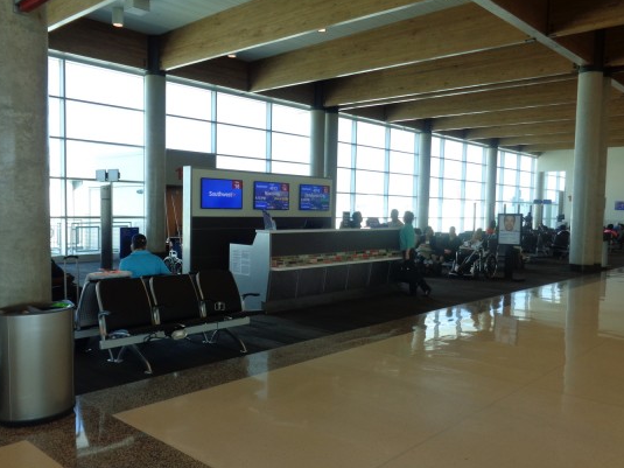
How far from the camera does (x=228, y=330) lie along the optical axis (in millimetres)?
6318

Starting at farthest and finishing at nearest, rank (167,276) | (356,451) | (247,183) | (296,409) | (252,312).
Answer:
(247,183) > (252,312) > (167,276) > (296,409) > (356,451)

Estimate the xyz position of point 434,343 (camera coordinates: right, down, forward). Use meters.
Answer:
(1.48, 1.33, 6.61)

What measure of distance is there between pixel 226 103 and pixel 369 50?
254 inches

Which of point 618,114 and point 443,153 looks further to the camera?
point 443,153

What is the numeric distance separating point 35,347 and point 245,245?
5416mm

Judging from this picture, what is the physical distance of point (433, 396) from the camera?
466cm

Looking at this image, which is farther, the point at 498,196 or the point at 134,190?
the point at 498,196

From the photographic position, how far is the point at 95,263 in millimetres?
18195

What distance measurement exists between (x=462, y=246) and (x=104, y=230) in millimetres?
9101

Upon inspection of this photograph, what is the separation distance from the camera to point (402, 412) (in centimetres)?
426

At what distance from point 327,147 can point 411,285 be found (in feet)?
37.8

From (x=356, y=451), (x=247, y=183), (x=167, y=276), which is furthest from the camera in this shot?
(x=247, y=183)

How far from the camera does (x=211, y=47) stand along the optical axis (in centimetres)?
1436

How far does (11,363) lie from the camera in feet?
12.8

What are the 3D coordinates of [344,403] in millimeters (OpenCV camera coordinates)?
(268, 1387, 4468)

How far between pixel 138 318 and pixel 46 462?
7.32 ft

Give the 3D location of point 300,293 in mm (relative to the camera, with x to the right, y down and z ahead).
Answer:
(-197, 1009, 9279)

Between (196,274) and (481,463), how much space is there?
3913 mm

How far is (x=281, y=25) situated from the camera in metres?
12.5

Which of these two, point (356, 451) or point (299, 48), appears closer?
point (356, 451)

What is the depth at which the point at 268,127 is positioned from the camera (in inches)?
843

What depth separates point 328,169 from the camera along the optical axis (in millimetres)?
21365
